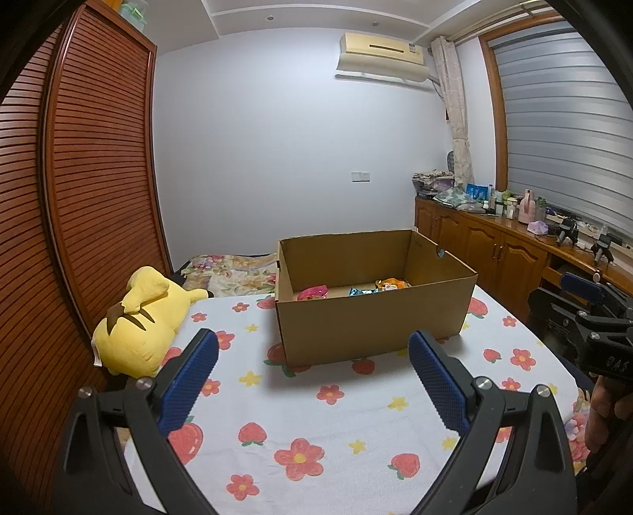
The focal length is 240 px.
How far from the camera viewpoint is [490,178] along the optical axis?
1587mm

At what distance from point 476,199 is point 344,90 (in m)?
1.502

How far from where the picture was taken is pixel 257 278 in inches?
50.03

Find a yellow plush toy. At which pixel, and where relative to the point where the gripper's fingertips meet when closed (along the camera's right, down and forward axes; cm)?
[143,321], offset (-46.8, 12.5, 39.9)

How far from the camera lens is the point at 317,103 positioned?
1.823 m

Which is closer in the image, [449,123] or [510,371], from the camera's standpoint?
[510,371]

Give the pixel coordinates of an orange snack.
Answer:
(390, 284)

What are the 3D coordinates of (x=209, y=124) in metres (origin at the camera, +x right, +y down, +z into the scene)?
(-0.934, -1.221, 1.759)

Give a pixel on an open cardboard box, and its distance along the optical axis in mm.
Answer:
(372,321), 317 mm

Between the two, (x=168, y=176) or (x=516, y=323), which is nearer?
(x=516, y=323)

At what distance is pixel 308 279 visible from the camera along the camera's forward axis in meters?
0.537

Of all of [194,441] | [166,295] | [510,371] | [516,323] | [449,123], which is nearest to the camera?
[194,441]

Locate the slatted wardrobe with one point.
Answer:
(79, 198)

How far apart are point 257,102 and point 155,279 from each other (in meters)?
1.829

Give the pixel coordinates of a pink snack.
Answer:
(313, 293)

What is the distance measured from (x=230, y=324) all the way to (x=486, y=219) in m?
1.668

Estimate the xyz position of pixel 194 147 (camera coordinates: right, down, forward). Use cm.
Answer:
(-108.2, -103.6, 181.6)

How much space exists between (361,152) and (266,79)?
3.636 ft

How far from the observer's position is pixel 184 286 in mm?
1094

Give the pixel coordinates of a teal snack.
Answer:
[359,292]

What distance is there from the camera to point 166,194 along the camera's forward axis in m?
1.932

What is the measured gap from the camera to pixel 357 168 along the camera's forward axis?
2.102 metres

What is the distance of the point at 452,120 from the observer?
1.683 meters
